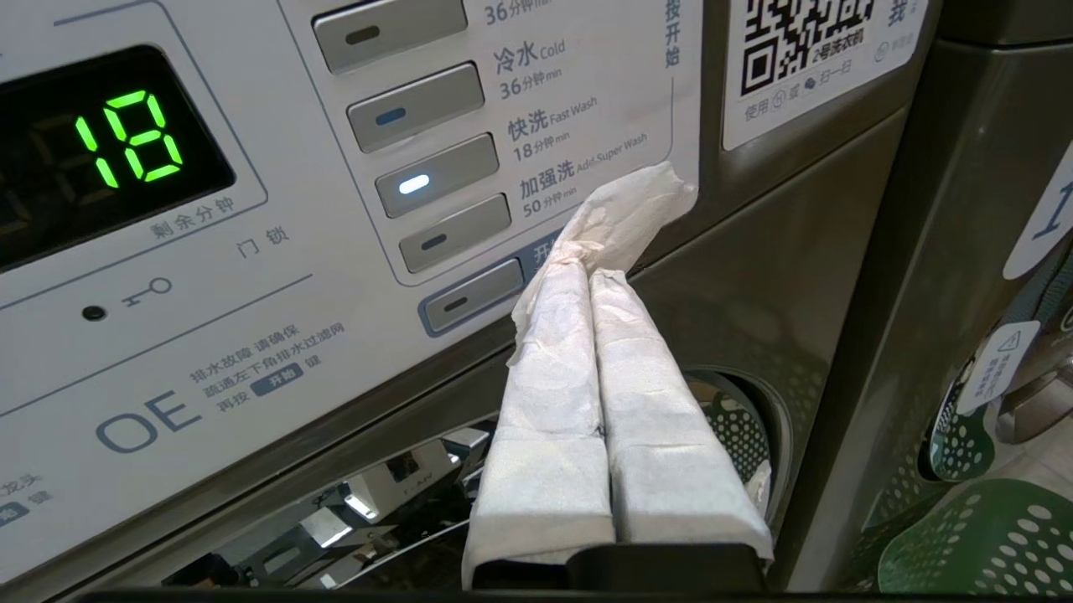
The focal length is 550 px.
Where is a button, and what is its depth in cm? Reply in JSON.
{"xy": [415, 185], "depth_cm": 11.5}
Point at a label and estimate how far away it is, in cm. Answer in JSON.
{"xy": [1011, 340], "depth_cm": 42.1}
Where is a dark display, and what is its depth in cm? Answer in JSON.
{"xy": [110, 152], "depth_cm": 8.5}
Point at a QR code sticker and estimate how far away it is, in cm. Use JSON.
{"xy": [802, 32], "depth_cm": 17.2}
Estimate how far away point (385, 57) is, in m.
0.098
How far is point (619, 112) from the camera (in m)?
0.138
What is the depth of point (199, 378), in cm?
11.1
